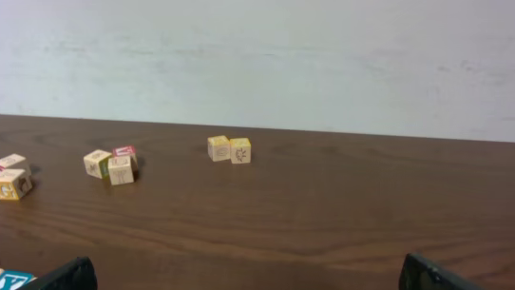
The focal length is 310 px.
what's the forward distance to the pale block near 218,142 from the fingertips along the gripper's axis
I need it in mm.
387 millimeters.

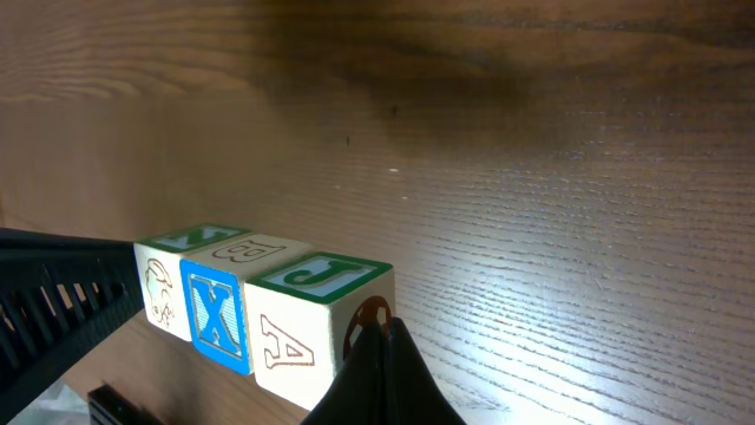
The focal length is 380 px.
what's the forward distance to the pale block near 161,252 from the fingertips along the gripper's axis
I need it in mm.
33 millimeters.

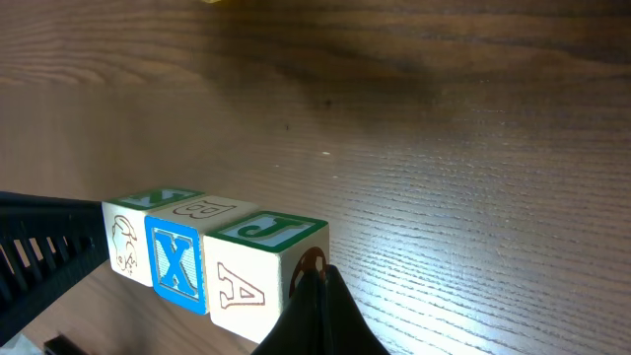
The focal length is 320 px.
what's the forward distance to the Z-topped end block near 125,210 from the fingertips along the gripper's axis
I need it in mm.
29 millimeters.

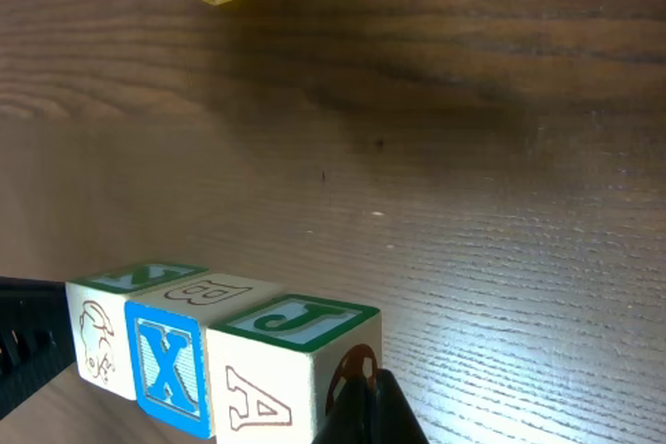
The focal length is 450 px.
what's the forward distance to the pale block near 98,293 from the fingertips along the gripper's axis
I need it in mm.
29 millimeters.

